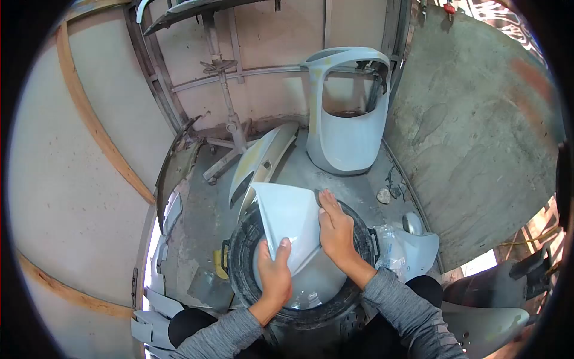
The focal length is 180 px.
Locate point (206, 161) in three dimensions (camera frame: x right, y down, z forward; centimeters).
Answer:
(-53.8, -15.3, 108.8)

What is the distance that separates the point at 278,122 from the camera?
3.962 ft

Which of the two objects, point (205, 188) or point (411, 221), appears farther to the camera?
point (205, 188)

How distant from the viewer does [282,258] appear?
304mm

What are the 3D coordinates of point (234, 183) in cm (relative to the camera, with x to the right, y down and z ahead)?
(-25.7, -1.0, 82.3)

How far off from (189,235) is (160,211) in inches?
7.77

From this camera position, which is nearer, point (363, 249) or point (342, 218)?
point (342, 218)

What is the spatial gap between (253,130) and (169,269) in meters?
0.957

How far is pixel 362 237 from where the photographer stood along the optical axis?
574 mm

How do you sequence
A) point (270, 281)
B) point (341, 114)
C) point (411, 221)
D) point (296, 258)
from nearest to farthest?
point (270, 281) < point (296, 258) < point (411, 221) < point (341, 114)

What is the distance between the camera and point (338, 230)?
1.071ft

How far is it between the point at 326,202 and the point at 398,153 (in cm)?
89.5

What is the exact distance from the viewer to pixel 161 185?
0.836 m

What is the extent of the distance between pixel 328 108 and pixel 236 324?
1247mm

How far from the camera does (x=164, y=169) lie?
88.4 centimetres

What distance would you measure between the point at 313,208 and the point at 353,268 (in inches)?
5.71

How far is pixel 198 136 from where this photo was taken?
3.894ft

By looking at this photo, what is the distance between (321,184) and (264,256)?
656 mm

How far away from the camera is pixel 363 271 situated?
0.986 feet

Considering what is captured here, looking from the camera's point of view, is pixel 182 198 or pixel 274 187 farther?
pixel 182 198

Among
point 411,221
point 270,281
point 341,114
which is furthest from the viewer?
point 341,114

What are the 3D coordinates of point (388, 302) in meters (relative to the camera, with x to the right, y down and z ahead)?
(0.181, 0.217, 0.254)

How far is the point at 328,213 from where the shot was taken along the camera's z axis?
35.2cm
